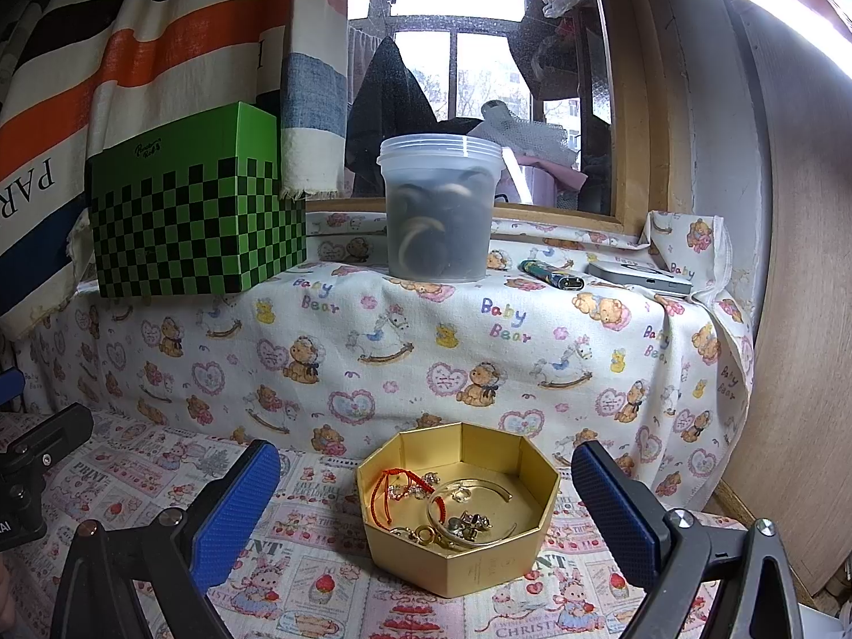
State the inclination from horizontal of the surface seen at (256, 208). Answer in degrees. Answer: 89
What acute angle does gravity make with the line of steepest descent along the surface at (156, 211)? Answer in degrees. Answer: 4
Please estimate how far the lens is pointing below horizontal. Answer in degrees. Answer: 15
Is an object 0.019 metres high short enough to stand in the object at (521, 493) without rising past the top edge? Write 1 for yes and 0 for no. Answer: 1
